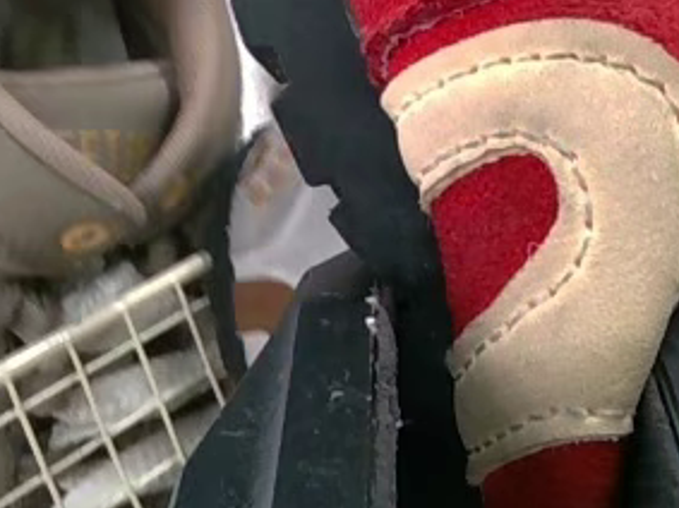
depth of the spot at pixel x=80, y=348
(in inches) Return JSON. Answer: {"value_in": 6.9}
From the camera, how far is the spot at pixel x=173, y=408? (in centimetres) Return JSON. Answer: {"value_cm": 19.2}
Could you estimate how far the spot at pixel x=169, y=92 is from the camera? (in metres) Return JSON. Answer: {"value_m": 0.187}
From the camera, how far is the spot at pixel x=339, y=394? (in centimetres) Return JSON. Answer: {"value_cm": 6.9}
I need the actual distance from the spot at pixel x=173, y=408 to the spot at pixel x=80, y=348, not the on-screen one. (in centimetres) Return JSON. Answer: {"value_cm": 2.5}
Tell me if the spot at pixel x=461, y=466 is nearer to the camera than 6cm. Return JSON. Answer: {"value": false}
